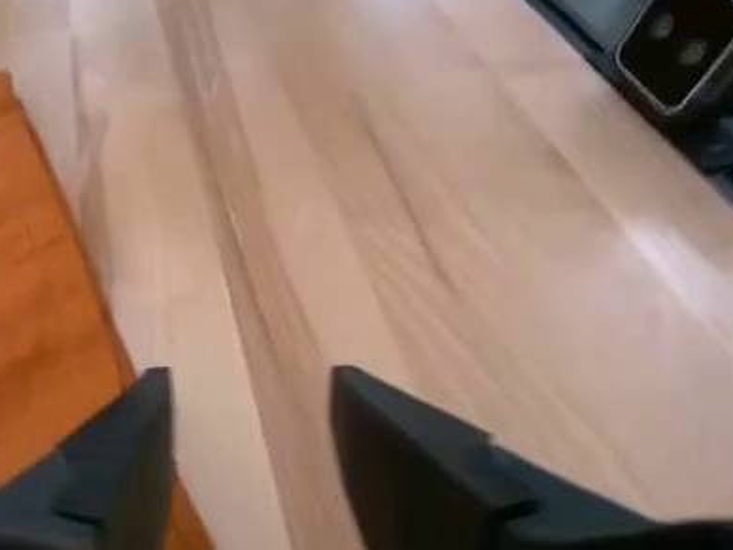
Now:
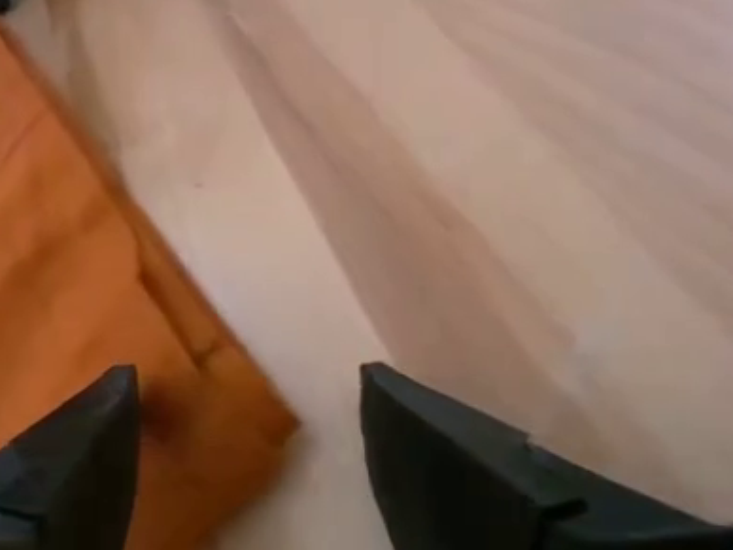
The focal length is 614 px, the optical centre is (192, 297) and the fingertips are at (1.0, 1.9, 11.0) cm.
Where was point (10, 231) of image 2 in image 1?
[13, 328]
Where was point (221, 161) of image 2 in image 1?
[194, 327]
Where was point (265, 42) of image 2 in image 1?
[247, 245]
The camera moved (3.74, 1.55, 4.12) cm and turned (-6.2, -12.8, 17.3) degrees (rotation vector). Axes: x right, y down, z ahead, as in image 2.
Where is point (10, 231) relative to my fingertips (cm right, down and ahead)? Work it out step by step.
Match in image 1: (13, 328)
Lens distortion: small
Without the rotation = (13, 328) rotated by (6.2, 12.8, -17.3) degrees = (160, 292)
Disparity in x = 160 − 10 = 150 px
Pixels from centre = 160 − 192 = -32 px
Depth = (focal length × move right − pixels from centre × move ahead) / disparity = (614 × 3.74 − (-32) × 4.12) / 150 = (2296.36 − (-131.84)) / 150 = 2428.2 / 150 = 16.2 cm
Right of the camera = (x − centre x) × depth / focal length = (10 − 192) × 16.2 / 614 = -4.8 cm
Down from the camera = (y − centre y) × depth / focal length = (231 − 297) × 16.2 / 614 = -1.7 cm
From the fingertips = (right, down, depth) − fingertips = (-4.8, -1.7, 16.2) − (1.0, 1.9, 11.0) = (-5.8, -3.6, 5.2) cm
Would the fingertips close on that exact spot? no
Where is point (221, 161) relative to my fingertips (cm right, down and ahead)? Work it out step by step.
Match in image 1: (194, 327)
Lens distortion: small
Without the rotation = (194, 327) rotated by (6.2, 12.8, -17.3) degrees = (331, 238)
Disparity in x = 331 − 221 = 110 px
Pixels from centre = 331 − 192 = 139 px
Depth = (focal length × move right − pixels from centre × move ahead) / disparity = (614 × 3.74 − 139 × 4.12) / 110 = (2296.36 − 572.68) / 110 = 1723.68 / 110 = 15.7 cm
Right of the camera = (x − centre x) × depth / focal length = (221 − 192) × 15.7 / 614 = 0.7 cm
Down from the camera = (y − centre y) × depth / focal length = (161 − 297) × 15.7 / 614 = -3.5 cm
From the fingertips = (right, down, depth) − fingertips = (0.7, -3.5, 15.7) − (1.0, 1.9, 11.0) = (-0.3, -5.4, 4.7) cm
Would the fingertips close on that exact spot? no
